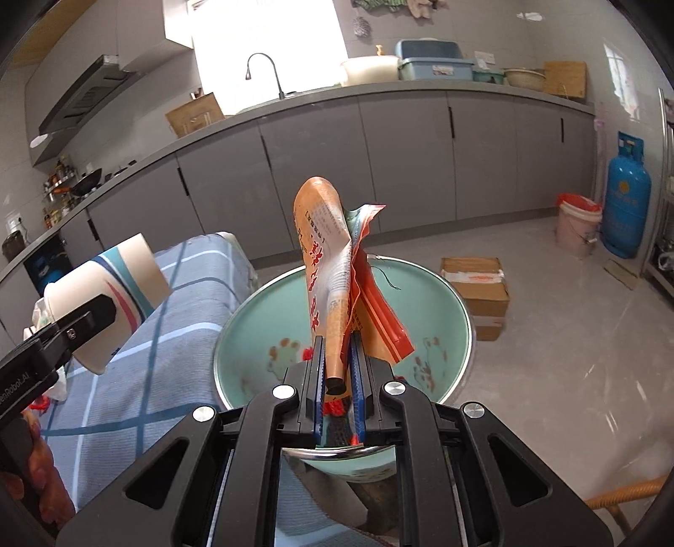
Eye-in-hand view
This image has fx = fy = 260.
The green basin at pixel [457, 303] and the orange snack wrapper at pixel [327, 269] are 12 cm apart.
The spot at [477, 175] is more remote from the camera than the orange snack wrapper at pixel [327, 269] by 93 cm.
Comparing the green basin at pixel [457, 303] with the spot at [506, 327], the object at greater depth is the spot at [506, 327].
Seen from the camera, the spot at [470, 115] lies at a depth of 91 cm.
